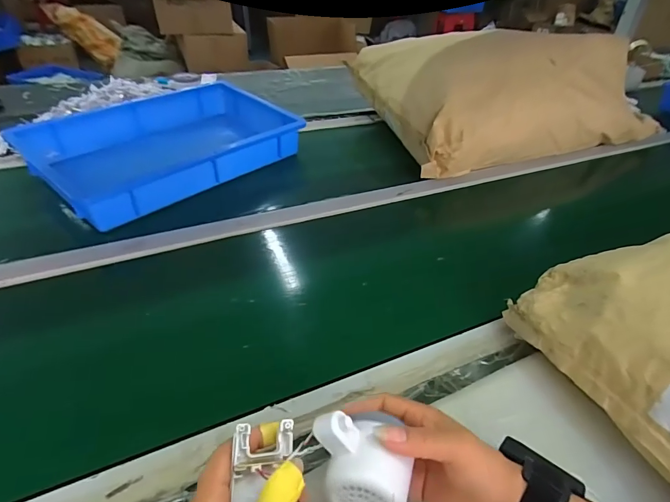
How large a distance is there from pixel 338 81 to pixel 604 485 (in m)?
1.20

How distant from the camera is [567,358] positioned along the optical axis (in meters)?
0.39

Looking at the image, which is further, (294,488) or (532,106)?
(532,106)

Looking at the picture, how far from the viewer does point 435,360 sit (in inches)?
17.94

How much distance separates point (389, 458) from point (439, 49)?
2.640ft

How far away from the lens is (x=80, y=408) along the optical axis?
68.8 centimetres

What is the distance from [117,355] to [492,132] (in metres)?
0.77

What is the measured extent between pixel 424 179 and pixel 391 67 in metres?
0.29

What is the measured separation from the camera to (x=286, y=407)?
41.6 centimetres

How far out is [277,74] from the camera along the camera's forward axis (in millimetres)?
1272

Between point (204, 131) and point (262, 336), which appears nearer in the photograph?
point (262, 336)

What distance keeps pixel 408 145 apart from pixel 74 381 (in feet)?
2.34

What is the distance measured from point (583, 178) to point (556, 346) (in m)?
0.69

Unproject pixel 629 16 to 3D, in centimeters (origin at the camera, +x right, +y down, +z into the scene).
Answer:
(87.1, -69.4, 112.2)

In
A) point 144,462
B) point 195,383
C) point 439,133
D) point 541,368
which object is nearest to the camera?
point 144,462

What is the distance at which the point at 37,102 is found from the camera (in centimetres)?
107.0

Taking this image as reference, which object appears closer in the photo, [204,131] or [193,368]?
[193,368]

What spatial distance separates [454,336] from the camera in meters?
0.48

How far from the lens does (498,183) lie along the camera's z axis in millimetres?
793

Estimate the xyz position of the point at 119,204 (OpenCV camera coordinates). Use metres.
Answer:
(-0.317, -0.069, 0.643)

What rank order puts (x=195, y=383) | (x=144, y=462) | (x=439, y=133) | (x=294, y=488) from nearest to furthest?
(x=294, y=488) < (x=144, y=462) < (x=439, y=133) < (x=195, y=383)

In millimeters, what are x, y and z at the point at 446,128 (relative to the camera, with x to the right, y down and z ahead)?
(205, -222, 722)

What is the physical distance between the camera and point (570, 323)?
38.6cm
